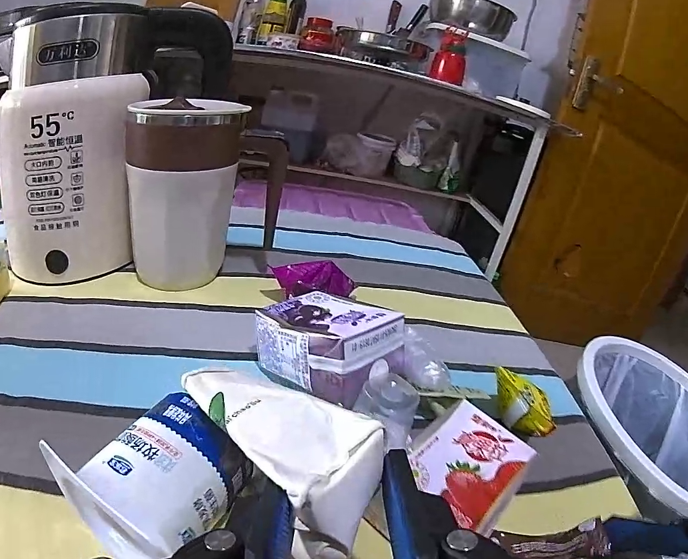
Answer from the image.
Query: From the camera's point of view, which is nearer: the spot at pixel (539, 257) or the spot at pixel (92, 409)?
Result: the spot at pixel (92, 409)
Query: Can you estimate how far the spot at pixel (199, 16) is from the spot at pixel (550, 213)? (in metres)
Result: 1.157 metres
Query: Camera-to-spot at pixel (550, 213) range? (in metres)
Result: 1.150 metres
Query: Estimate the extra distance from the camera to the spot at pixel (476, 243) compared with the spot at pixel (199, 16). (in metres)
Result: 1.010 metres
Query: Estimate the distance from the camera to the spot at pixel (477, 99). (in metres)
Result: 0.900 metres
